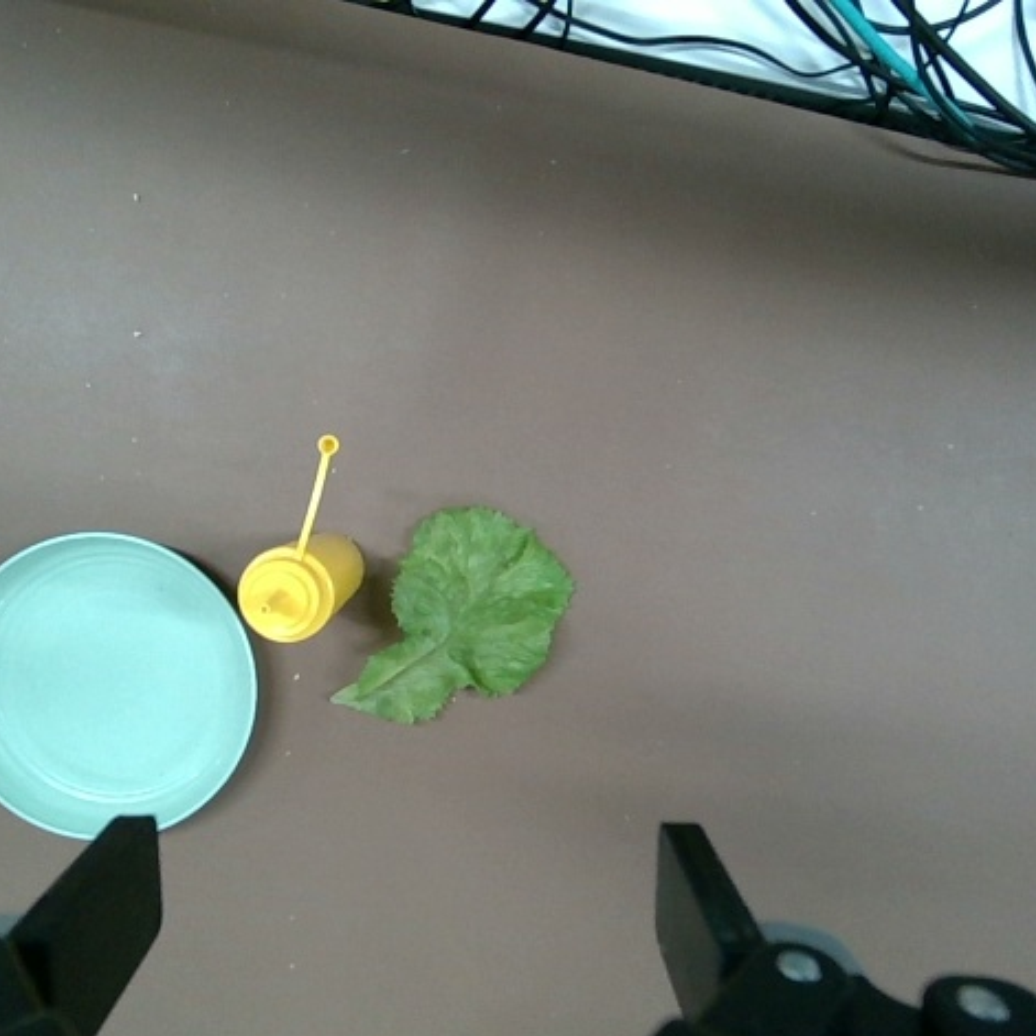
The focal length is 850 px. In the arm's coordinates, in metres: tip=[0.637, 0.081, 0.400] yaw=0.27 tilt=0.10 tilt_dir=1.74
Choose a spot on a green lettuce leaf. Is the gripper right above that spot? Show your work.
Green lettuce leaf: at (467, 612)
Spot straight below the gripper: (444, 616)
Offset right in the image ≈ 0.015 m
Offset up in the image ≈ 0.001 m
Image right, in the arm's axes = (cos(yaw), sin(yaw)) = (cos(0.27), sin(0.27)) = (0.964, 0.267)
Image up, in the arm's axes = (-sin(yaw), cos(yaw)) = (-0.267, 0.964)
Move = offset right × image right + offset up × image up = 0.015 × (0.964, 0.267) + 0.001 × (-0.267, 0.964) = (0.014, 0.005) m
New position = tip + move = (0.637, 0.081) + (0.014, 0.005) = (0.651, 0.086) m
Length of the move = √(0.014² + 0.005²) = 0.015 m
Lined up (within 0.02 m)? 0.015 < 0.02, so yes
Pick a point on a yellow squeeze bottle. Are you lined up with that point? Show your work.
Yellow squeeze bottle: at (295, 588)
Spot straight below the gripper: (444, 616)
Offset right in the image ≈ -0.069 m
Offset up in the image ≈ 0.029 m
Image right, in the arm's axes = (cos(yaw), sin(yaw)) = (cos(0.27), sin(0.27)) = (0.964, 0.267)
Image up, in the arm's axes = (-sin(yaw), cos(yaw)) = (-0.267, 0.964)
Move = offset right × image right + offset up × image up = -0.069 × (0.964, 0.267) + 0.029 × (-0.267, 0.964) = (-0.074, 0.010) m
New position = tip + move = (0.637, 0.081) + (-0.074, 0.010) = (0.563, 0.091) m
Length of the move = √((-0.074)² + 0.010²) = 0.075 m
Lined up (within 0.02 m)? 0.075 ≥ 0.02, so no
